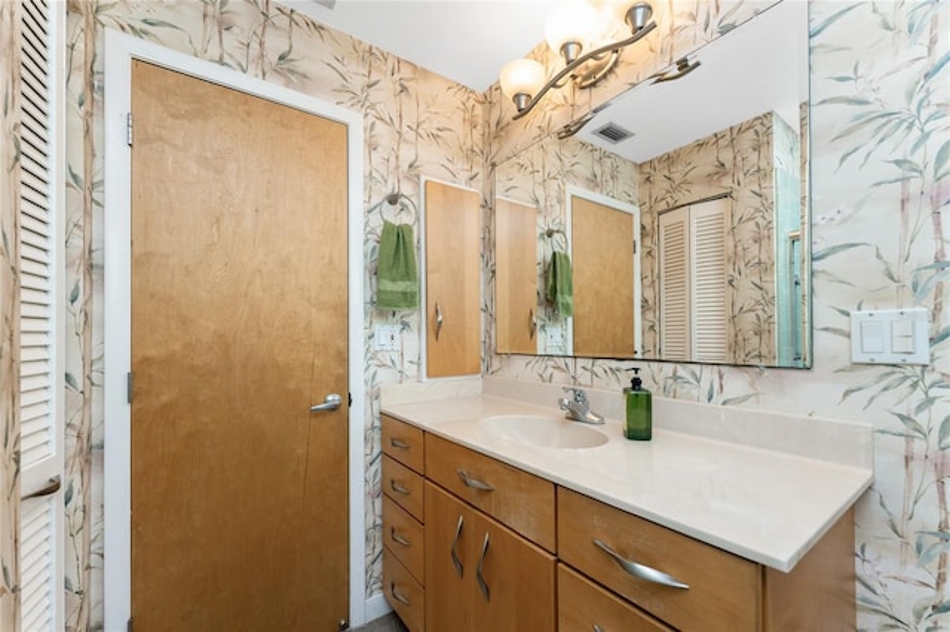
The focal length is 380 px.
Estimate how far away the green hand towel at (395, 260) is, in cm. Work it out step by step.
Edge pixels: (397, 223), (397, 311)
Real size ≈ 37.7 cm
Apparent size = 311 − 223 = 88 px
Depth = focal length × real size / apparent size = 380 × 37.7 / 88 = 162.8 cm
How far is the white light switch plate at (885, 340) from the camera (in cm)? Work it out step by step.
Edge pixels: (850, 336), (930, 336)
Real size ≈ 17.3 cm
Apparent size = 930 − 850 = 80 px
Depth = focal length × real size / apparent size = 380 × 17.3 / 80 = 82.2 cm
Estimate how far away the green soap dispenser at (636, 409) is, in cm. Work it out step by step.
Edge pixels: (637, 367), (637, 440)
Real size ≈ 22.4 cm
Apparent size = 440 − 367 = 73 px
Depth = focal length × real size / apparent size = 380 × 22.4 / 73 = 116.6 cm
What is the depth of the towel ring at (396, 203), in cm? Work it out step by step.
Edge pixels: (372, 207), (418, 215)
Real size ≈ 21.6 cm
Apparent size = √((418 − 372)² + (215 − 207)²) = 47 px
Depth = focal length × real size / apparent size = 380 × 21.6 / 47 = 174.6 cm
